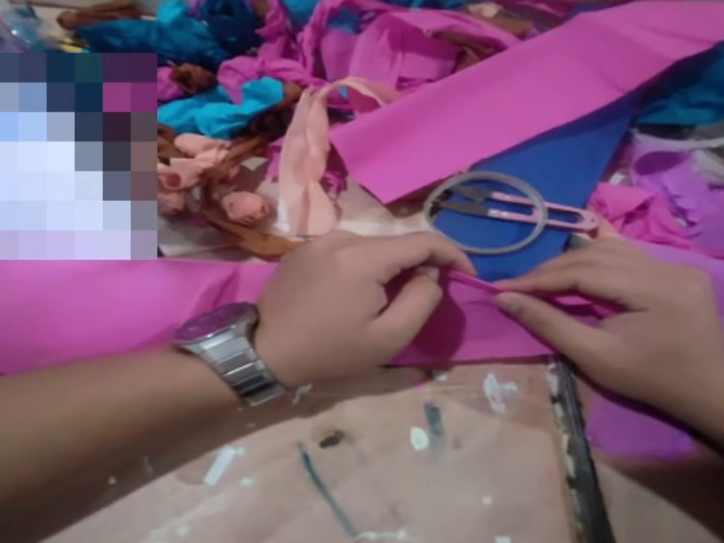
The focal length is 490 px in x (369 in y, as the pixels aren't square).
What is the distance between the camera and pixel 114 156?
286 millimetres

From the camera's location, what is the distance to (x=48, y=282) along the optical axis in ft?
0.836

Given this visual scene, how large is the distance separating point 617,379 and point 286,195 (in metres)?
0.256

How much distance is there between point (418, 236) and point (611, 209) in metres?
0.181

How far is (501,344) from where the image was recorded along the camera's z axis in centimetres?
28.1

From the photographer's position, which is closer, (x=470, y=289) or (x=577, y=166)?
(x=470, y=289)

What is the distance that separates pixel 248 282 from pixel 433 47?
0.280m

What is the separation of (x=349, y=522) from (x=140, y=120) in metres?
0.322

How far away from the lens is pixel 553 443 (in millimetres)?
272

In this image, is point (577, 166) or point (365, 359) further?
point (577, 166)

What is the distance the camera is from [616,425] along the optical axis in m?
0.278

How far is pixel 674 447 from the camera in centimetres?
27.0

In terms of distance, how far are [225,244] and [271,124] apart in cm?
13.8

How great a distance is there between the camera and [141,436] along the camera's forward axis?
21.7 centimetres

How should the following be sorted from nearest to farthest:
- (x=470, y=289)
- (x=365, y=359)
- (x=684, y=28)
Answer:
(x=365, y=359) → (x=470, y=289) → (x=684, y=28)

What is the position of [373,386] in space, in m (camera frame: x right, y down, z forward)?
(0.007, 0.093, 0.289)

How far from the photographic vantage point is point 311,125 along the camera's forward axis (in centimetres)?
35.6

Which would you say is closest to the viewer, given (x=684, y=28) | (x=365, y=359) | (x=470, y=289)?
(x=365, y=359)

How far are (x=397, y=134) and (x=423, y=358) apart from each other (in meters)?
0.212

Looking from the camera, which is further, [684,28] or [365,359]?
[684,28]

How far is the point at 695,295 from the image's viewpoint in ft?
0.725

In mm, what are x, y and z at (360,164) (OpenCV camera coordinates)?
(0, -98, 357)

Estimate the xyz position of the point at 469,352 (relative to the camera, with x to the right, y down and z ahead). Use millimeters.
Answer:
(65, 65, 287)
